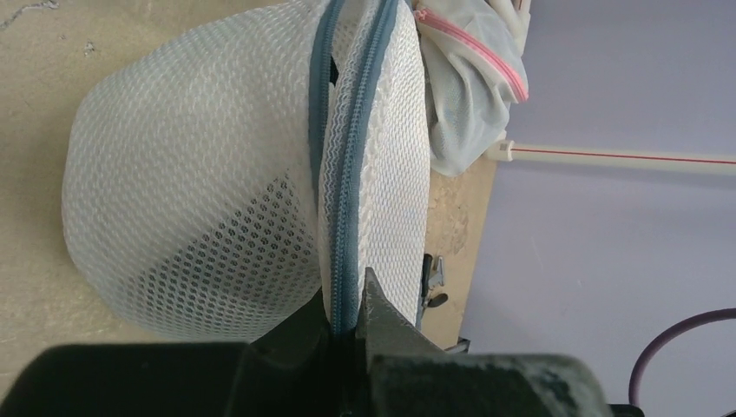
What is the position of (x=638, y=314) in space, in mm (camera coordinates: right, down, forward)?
(410, 158, 572)

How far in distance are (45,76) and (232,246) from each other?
12.8 centimetres

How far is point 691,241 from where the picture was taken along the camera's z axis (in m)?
0.55

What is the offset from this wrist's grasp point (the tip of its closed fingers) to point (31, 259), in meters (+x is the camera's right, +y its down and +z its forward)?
(-0.152, -0.003, 0.024)

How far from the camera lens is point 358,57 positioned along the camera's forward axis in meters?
0.10

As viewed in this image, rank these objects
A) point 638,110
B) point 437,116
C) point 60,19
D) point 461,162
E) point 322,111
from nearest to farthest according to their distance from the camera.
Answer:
point 322,111, point 60,19, point 437,116, point 461,162, point 638,110

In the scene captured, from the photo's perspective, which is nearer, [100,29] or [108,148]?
[108,148]

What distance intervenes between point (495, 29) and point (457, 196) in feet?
0.89

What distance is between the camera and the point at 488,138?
39.6 cm

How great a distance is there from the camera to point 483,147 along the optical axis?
399mm

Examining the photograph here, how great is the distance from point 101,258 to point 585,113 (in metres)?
0.73

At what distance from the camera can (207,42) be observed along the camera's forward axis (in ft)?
0.43

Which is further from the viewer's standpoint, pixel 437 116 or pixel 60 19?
pixel 437 116

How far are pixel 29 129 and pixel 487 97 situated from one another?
0.32m

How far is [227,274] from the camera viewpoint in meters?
0.13

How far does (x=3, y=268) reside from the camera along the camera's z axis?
0.17m

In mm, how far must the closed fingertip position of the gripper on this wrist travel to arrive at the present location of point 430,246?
377

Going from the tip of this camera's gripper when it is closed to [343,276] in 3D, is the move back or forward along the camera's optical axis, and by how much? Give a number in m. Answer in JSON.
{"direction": "back", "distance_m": 0.053}

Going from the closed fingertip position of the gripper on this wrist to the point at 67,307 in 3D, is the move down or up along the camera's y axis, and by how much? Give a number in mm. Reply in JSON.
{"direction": "down", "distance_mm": 24}

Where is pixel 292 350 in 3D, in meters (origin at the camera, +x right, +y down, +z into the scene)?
(-0.016, 0.028, 0.075)

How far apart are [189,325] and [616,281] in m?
0.65

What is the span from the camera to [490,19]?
34.1 cm

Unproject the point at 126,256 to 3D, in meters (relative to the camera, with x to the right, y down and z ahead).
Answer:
(-0.092, 0.017, 0.137)

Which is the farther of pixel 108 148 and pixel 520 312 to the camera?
pixel 520 312

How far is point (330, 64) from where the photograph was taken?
0.351 ft

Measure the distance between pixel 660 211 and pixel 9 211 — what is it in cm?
73.7

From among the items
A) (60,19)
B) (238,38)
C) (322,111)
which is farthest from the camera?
(60,19)
